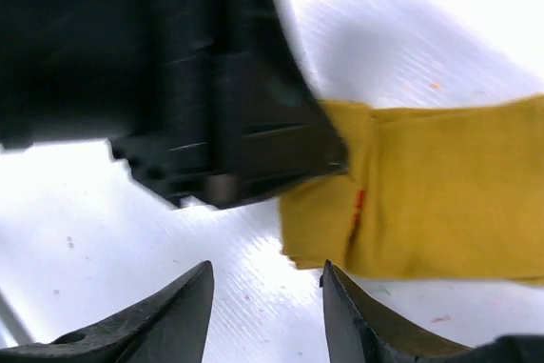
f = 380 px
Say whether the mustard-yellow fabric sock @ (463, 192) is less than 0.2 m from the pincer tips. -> Yep
